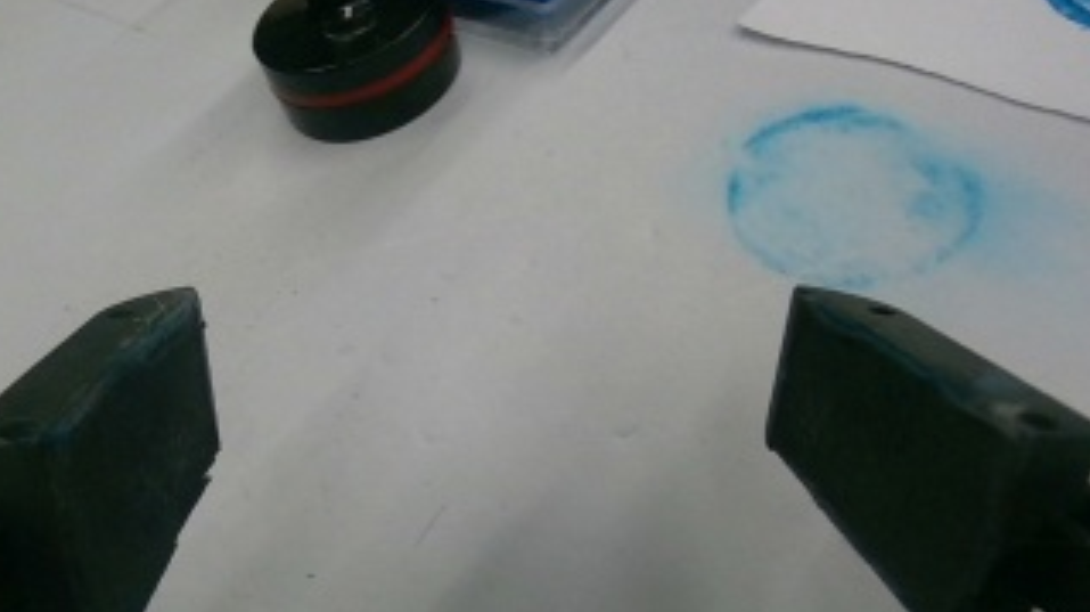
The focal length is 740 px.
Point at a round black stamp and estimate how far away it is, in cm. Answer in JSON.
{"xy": [353, 59], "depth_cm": 18.0}
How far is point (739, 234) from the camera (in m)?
0.150
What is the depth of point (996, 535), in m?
0.069
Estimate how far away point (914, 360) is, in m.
0.078
